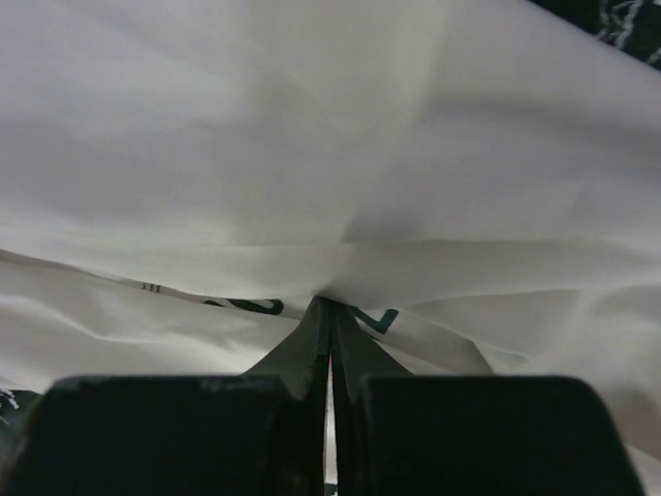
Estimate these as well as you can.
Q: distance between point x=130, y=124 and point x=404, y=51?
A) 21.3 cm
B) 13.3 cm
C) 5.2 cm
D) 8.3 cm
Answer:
D
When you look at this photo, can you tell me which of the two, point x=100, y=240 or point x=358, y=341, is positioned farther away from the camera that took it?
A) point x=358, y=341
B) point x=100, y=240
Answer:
B
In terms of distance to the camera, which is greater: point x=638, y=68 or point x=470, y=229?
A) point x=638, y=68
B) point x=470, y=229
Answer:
B
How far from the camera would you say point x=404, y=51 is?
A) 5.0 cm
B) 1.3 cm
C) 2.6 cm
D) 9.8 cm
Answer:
D
